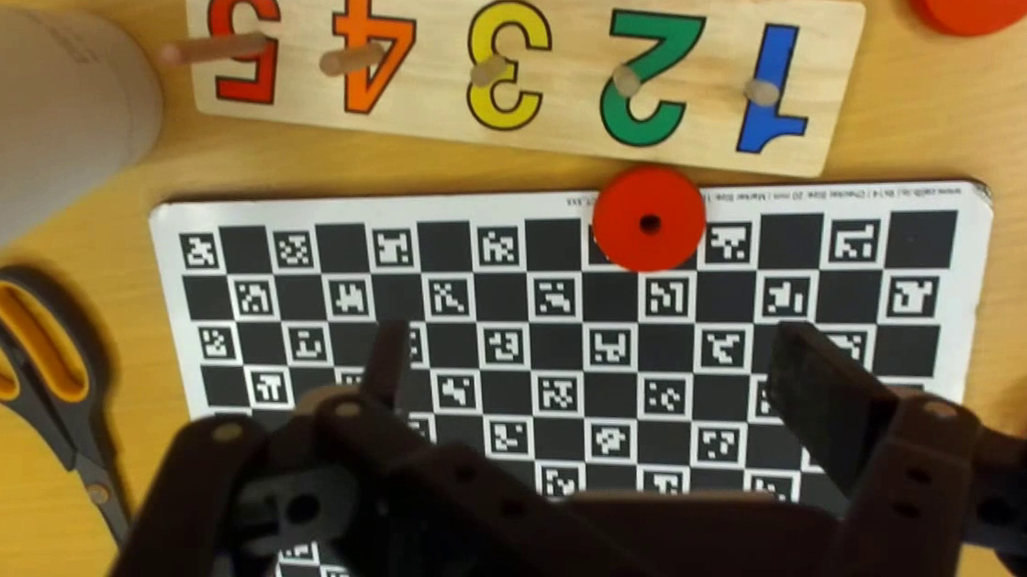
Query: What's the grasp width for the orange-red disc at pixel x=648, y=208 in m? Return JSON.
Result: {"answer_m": 0.036}
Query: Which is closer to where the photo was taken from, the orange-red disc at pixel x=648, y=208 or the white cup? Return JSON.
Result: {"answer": "white cup"}
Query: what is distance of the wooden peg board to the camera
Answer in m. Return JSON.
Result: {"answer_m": 0.207}
